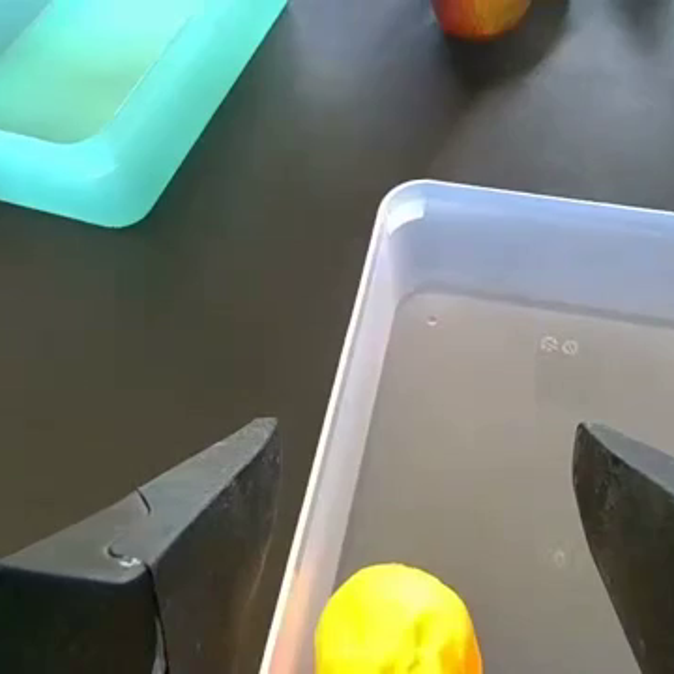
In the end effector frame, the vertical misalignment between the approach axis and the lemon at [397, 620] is three inches down.
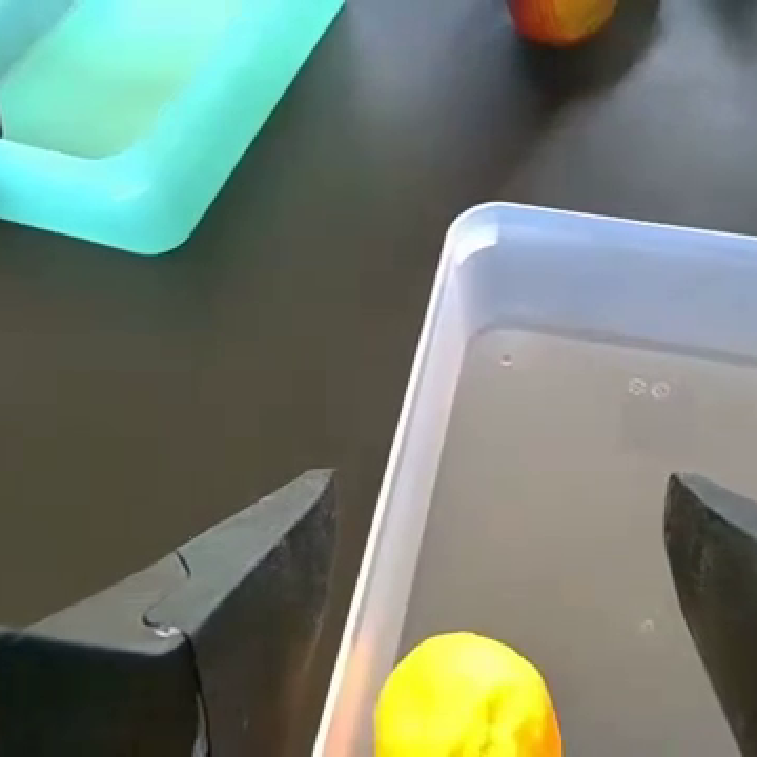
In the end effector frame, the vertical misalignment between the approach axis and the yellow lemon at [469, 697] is three inches down.
